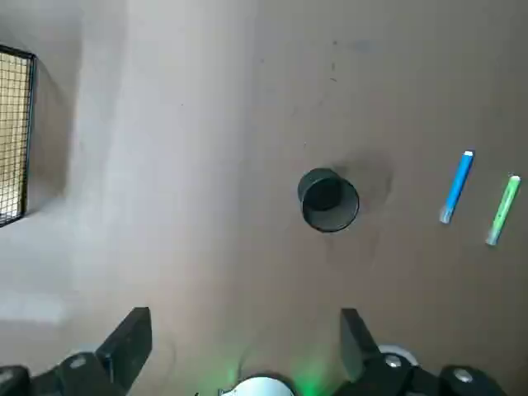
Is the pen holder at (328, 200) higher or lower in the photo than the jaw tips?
higher
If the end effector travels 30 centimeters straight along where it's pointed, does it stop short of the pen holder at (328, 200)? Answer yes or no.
yes
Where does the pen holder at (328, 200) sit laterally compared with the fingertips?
right 4.6 inches
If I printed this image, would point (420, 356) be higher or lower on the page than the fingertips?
lower
